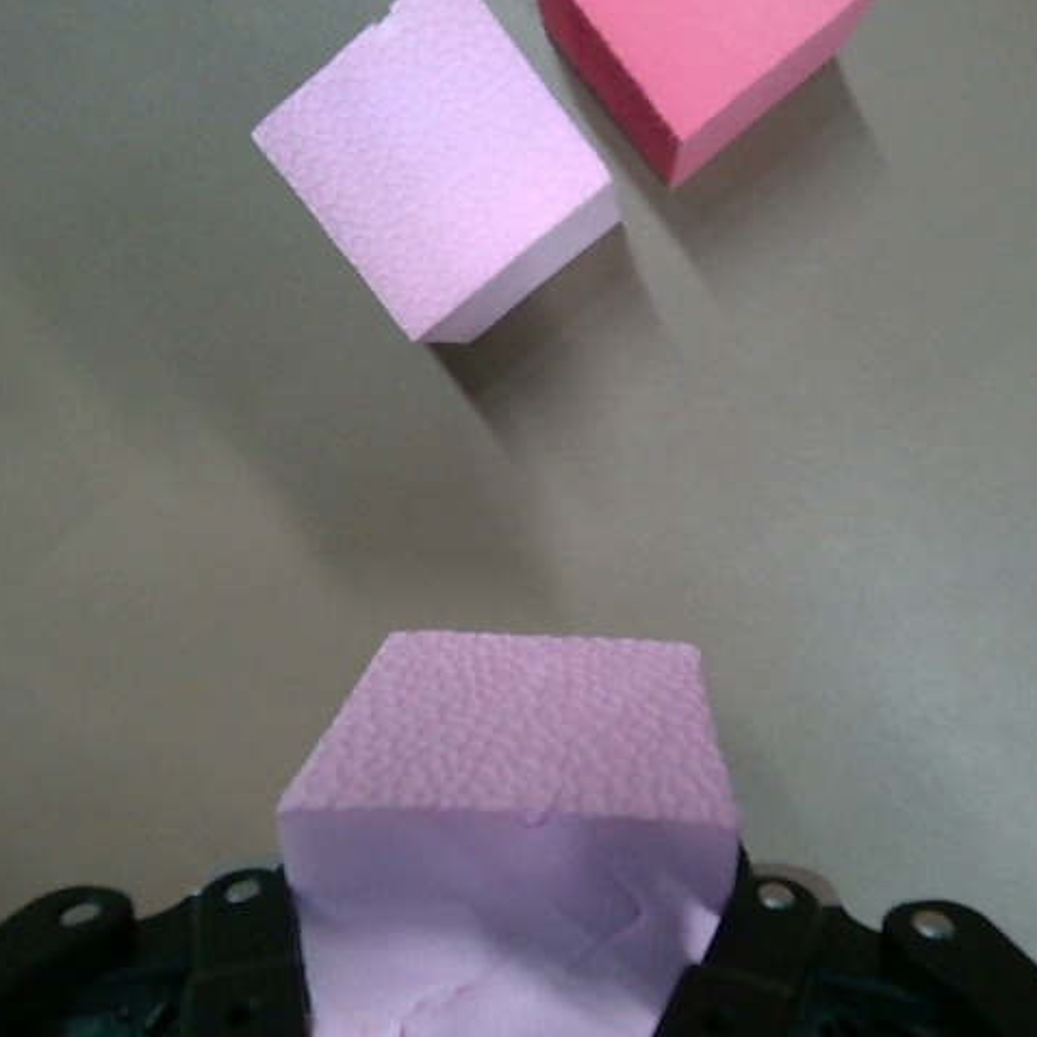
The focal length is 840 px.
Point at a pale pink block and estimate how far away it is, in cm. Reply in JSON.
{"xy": [437, 159], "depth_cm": 18.9}
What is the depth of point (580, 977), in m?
0.117
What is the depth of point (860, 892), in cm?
29.0
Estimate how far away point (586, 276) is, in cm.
25.3
